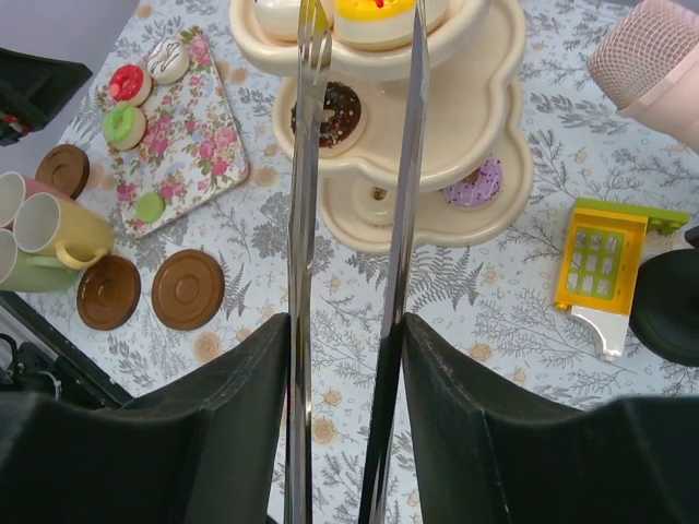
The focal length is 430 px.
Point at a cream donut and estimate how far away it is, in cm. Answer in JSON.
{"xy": [168, 59], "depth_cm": 64.0}
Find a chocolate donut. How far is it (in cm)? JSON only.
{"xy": [343, 122], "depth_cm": 36.9}
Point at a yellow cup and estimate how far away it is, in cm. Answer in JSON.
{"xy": [57, 228], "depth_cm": 54.2}
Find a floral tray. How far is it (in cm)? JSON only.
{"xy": [188, 158], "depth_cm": 62.6}
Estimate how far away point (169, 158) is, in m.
0.64
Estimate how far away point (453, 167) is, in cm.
34.6
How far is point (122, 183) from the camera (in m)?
0.65
